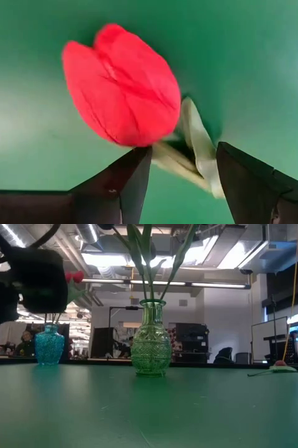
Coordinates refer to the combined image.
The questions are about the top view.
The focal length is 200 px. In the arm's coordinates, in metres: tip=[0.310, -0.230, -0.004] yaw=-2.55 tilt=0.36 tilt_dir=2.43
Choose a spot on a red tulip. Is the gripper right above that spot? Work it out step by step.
Red tulip: at (124, 93)
Where the gripper would land: (177, 149)
Offset right in the image ≈ -0.024 m
Offset up in the image ≈ 0.041 m
Image right, in the arm's axes = (cos(yaw), sin(yaw)) = (cos(-2.55), sin(-2.55)) = (-0.830, -0.558)
Image up, in the arm's axes = (-sin(yaw), cos(yaw)) = (0.558, -0.830)
Move = offset right * image right + offset up * image up = -0.024 * (-0.830, -0.558) + 0.041 * (0.558, -0.830) = (0.043, -0.021) m
Goal = tip + move = (0.310, -0.230) + (0.043, -0.021) = (0.353, -0.251) m
Length of the move = sqrt(0.043^2 + (-0.021)^2) = 0.048 m
Lined up (within 0.02 m)? 0.048 >= 0.02, so no
